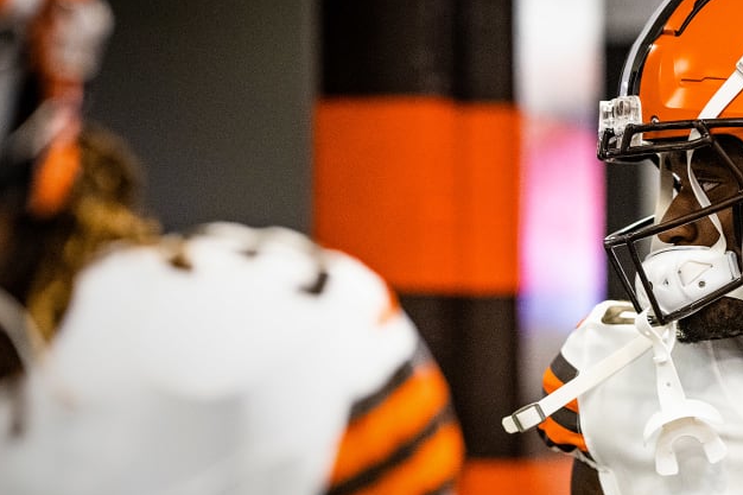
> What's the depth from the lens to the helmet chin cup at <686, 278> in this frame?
1.60 m
